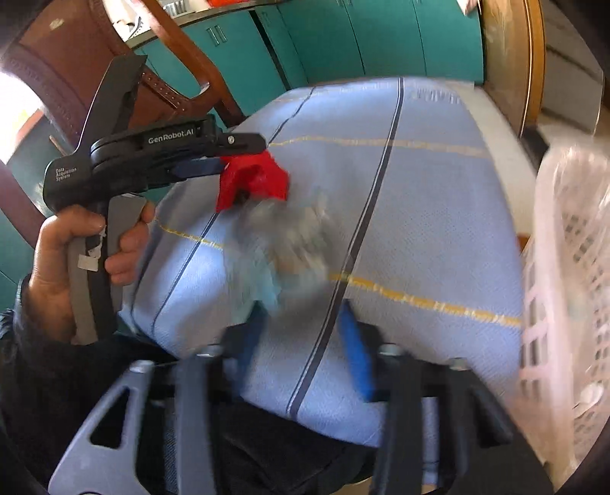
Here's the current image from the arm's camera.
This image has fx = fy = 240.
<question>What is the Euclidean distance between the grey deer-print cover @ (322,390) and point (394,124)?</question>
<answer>No grey deer-print cover in view, so I can't say.</answer>
